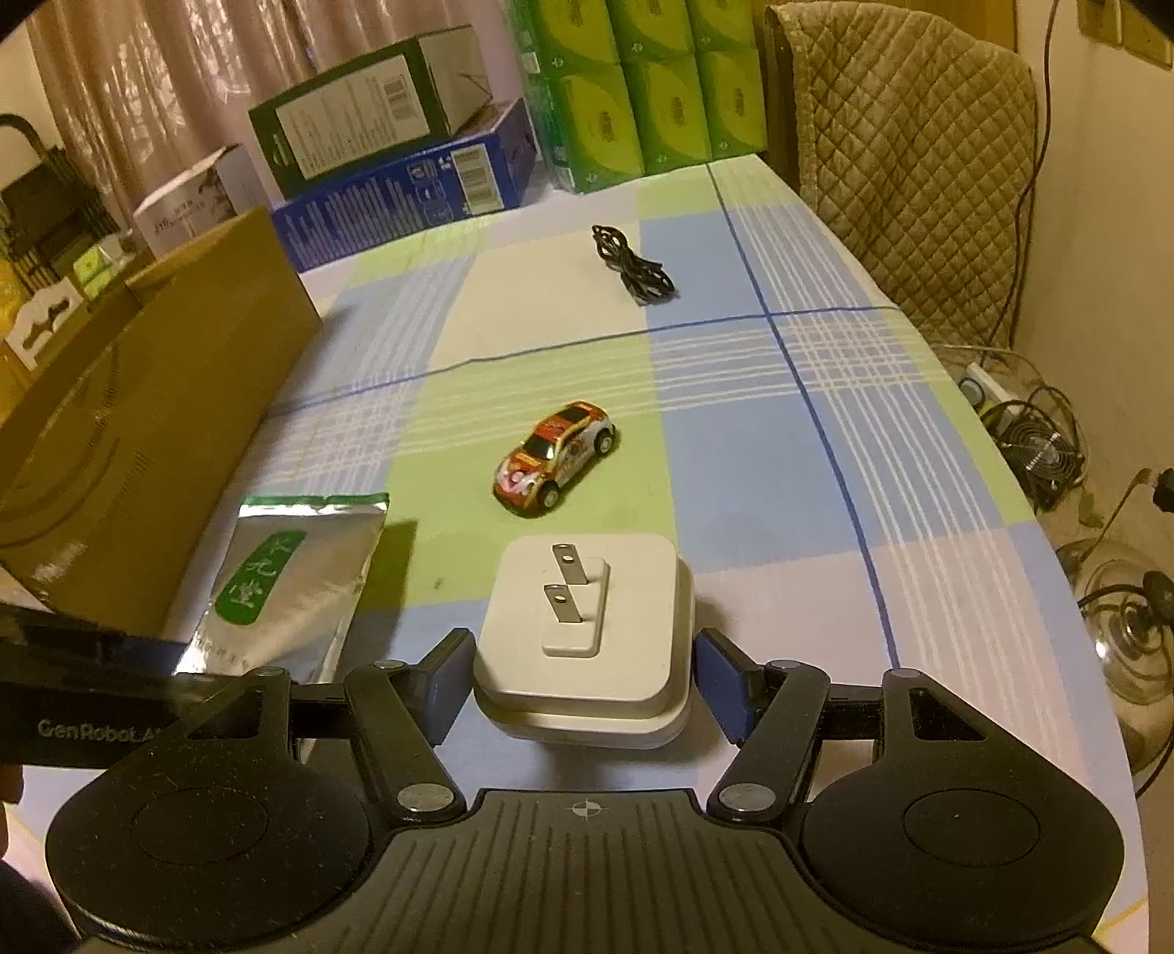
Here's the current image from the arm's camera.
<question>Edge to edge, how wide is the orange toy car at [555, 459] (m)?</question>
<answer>0.031 m</answer>
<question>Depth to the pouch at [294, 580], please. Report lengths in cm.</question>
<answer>19.2 cm</answer>
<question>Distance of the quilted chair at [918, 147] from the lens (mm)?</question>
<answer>505 mm</answer>
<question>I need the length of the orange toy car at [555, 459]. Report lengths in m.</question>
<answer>0.065 m</answer>
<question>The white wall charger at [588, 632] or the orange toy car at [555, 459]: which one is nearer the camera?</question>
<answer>the white wall charger</answer>
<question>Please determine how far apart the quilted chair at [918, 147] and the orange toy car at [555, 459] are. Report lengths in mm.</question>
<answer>689 mm</answer>
